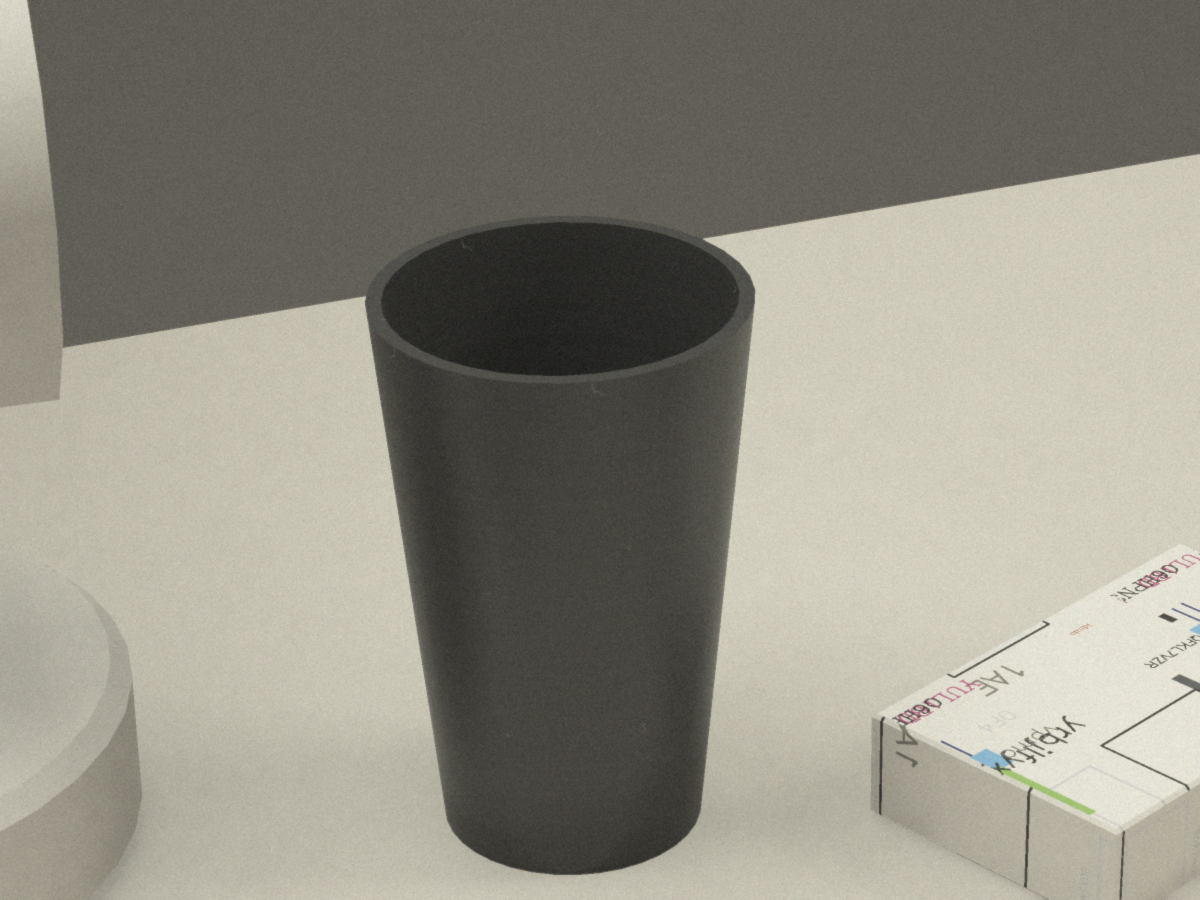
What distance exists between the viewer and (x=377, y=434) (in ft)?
3.156

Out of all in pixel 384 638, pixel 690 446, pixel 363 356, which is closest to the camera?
pixel 690 446

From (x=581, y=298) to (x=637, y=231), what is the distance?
0.061 ft

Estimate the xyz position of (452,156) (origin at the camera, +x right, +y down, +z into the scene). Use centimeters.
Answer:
(-12.3, -24.5, 341.7)

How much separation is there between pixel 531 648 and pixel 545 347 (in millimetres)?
69

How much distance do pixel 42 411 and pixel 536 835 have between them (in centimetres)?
23.6

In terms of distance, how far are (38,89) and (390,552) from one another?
229 mm

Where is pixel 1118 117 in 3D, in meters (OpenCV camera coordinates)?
(0.438, -0.281, 3.463)

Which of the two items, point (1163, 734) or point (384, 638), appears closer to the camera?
point (1163, 734)

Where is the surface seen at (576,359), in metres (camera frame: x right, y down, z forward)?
(-0.005, -0.018, 0.805)

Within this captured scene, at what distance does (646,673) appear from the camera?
2.536 ft

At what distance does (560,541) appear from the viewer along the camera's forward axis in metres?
0.752

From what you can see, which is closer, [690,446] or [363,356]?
[690,446]

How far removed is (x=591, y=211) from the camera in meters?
3.312

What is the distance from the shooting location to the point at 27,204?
70.8cm

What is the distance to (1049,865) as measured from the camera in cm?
77.9

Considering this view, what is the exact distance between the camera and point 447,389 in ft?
2.432

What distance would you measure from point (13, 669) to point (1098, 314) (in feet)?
1.075

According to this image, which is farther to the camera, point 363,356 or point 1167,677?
point 363,356

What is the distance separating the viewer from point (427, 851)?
0.803 meters

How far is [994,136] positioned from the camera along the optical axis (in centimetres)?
343.2

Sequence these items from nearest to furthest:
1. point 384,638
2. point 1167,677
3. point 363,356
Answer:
1. point 1167,677
2. point 384,638
3. point 363,356

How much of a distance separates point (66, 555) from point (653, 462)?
21.0cm
